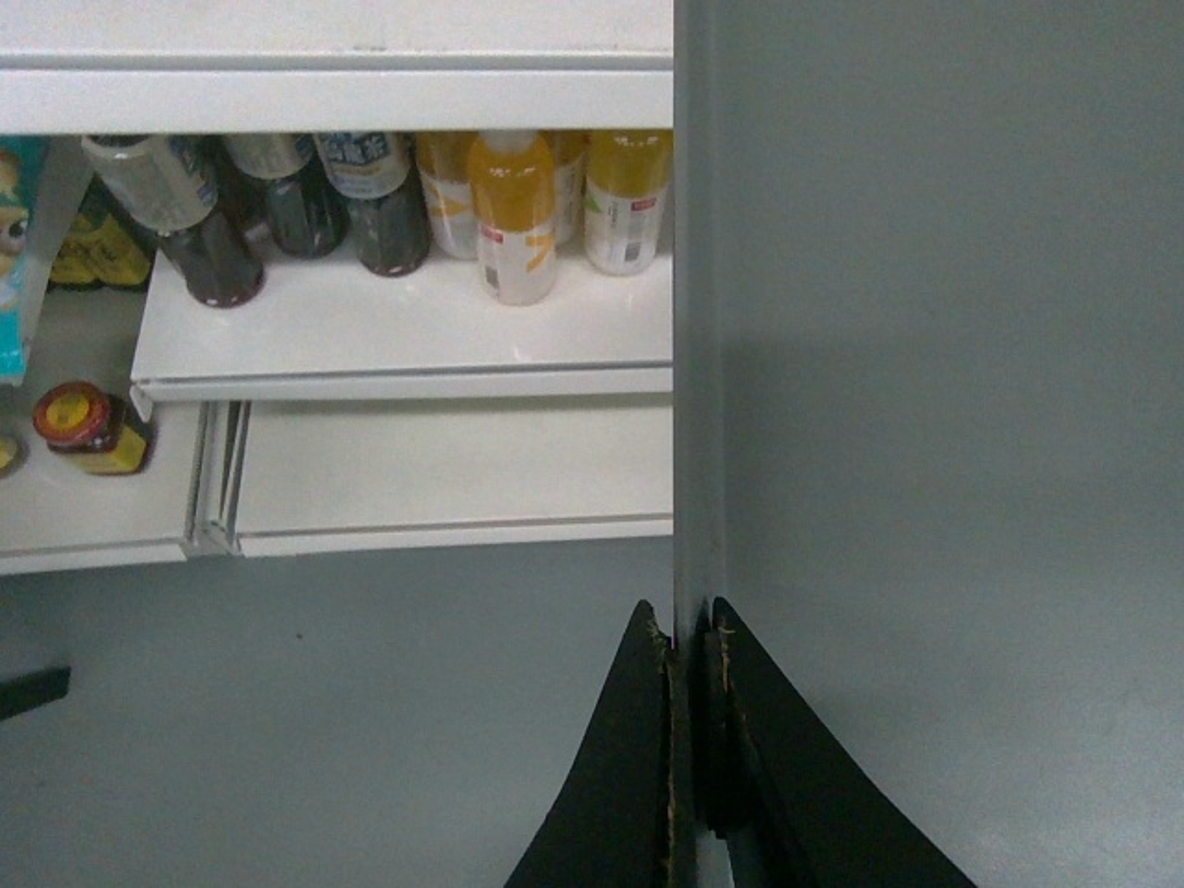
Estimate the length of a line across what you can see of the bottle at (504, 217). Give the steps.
Physical size ≈ 6.0 cm
Edges: (477, 220), (554, 213)
Size in the image = √((554 − 477)² + (220 − 213)²) = 77 px
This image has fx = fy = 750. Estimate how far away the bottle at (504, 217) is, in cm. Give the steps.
Distance = focal length × physical size / size in the image = 750 × 6.0 / 77 = 58.4 cm
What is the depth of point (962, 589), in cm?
11.1
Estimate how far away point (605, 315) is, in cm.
66.8
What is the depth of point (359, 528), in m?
0.896
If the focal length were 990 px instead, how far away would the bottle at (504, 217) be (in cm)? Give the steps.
Distance = focal length × physical size / size in the image = 990 × 6.0 / 77 = 77.1 cm
